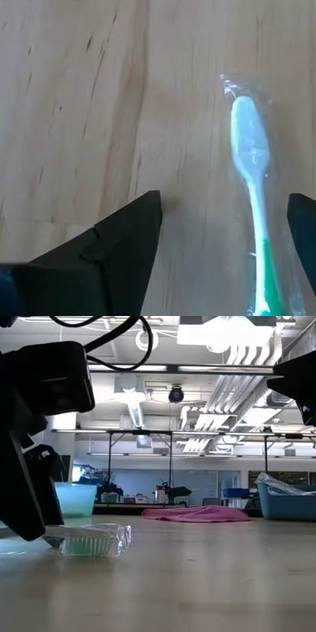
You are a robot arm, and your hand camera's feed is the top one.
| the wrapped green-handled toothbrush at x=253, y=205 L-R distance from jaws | right: 0.5 in |
